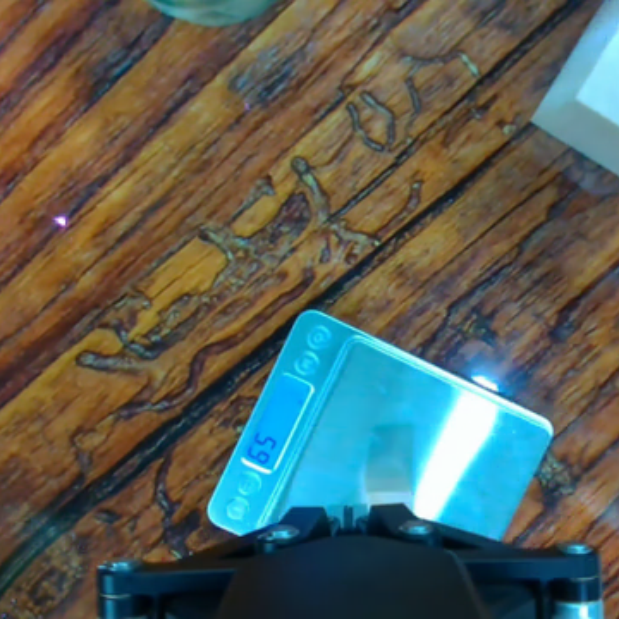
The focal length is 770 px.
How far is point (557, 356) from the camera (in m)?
0.349
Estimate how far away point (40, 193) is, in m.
0.328
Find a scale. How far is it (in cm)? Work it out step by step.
Location: (375, 430)
Endpoints: (253, 411), (506, 528)
Apparent span = √((506 − 253)² + (528 − 411)²) = 279 px
Real span ≈ 12.4 cm
Distance = focal length × real span ÷ apparent span = 770 × 12.4 ÷ 279 = 34.2 cm
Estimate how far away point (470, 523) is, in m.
0.346
